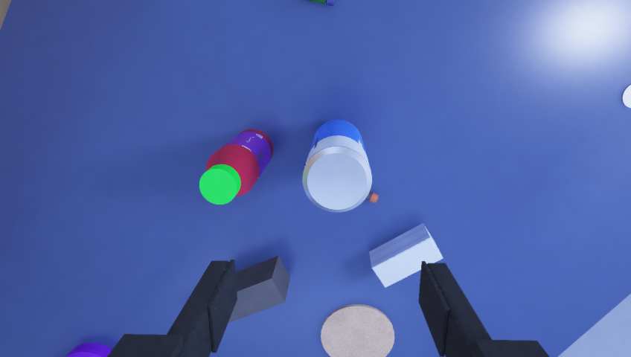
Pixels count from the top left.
point-to-point distance the can near column 337, row 168–the bottle near column 236, row 166 (cm) ... 8.8
the bottle near column 236, row 166 depth estimate (cm) ... 31.4
sensor-to-spot at column 184, row 44 distance (cm) ... 39.1
larger camera distance the coaster near column 357, row 332 or the can near column 337, row 168 ... coaster
